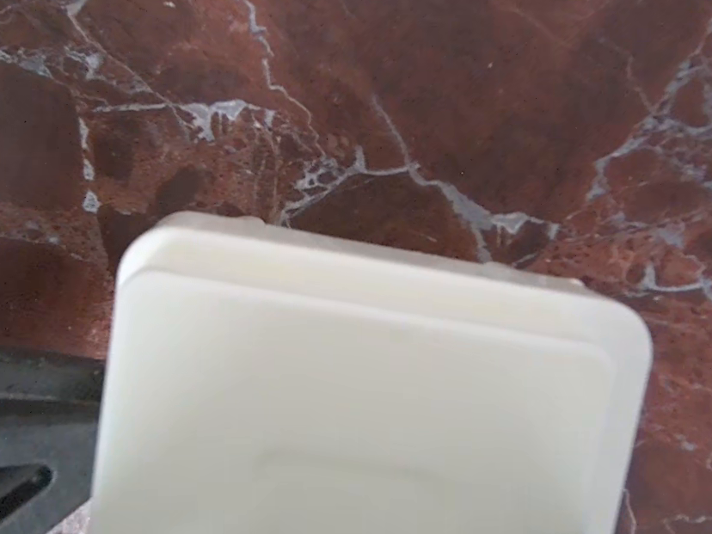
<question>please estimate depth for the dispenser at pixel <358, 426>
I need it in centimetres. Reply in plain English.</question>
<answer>The camera is separated from the dispenser at pixel <358, 426> by 8.8 cm.</answer>
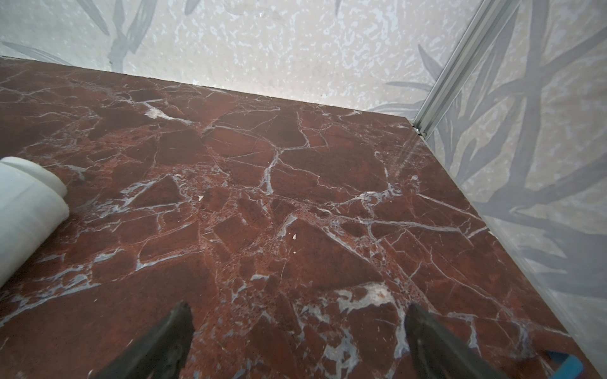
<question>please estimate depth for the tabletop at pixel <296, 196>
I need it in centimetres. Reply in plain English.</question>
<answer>The camera is separated from the tabletop at pixel <296, 196> by 24.3 cm.</answer>
